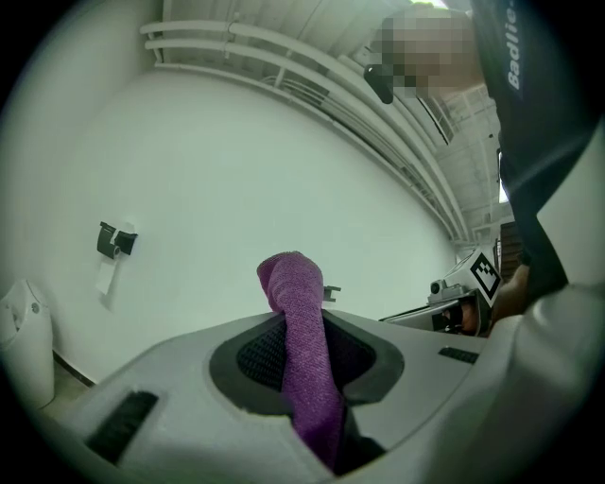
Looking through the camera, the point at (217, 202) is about 0.655 metres away.
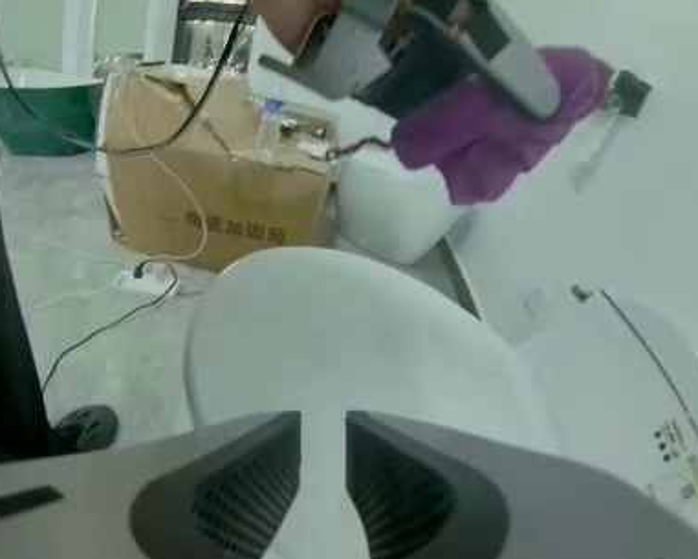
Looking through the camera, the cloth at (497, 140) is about 0.157 metres away.
